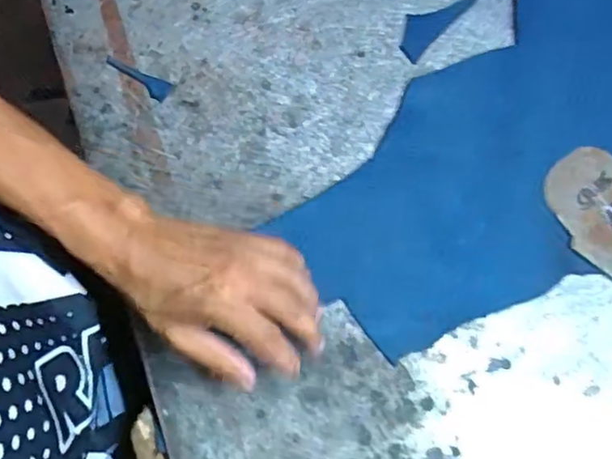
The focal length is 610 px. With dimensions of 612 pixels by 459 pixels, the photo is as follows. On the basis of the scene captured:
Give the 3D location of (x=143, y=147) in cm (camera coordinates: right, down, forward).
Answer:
(-13.4, -6.9, 49.2)

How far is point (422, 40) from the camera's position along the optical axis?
20.59 inches

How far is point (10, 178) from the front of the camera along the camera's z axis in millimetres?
368

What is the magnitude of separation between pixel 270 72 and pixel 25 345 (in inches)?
11.26

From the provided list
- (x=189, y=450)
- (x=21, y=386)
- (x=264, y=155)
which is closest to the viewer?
(x=21, y=386)

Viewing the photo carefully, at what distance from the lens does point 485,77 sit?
51.1 cm

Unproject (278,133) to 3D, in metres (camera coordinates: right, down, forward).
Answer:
(-0.024, -0.082, 0.501)

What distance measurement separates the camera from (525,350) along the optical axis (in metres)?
0.484

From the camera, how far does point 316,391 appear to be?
0.467 metres

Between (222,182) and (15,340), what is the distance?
0.201 metres

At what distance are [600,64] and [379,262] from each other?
0.283m

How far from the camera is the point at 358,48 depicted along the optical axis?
0.521 m

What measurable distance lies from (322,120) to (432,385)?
8.76 inches

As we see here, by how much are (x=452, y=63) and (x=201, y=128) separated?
0.224 metres

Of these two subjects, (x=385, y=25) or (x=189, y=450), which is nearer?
(x=189, y=450)

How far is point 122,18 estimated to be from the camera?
0.508 meters

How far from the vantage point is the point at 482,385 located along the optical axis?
477 millimetres

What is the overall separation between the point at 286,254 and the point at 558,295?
220mm

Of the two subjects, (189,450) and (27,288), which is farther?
(189,450)

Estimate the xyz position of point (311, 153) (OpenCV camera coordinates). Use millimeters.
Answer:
(4, -64, 499)

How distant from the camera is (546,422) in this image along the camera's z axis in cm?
47.7

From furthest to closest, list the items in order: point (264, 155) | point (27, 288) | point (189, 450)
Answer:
point (264, 155)
point (189, 450)
point (27, 288)

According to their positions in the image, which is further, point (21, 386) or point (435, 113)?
point (435, 113)
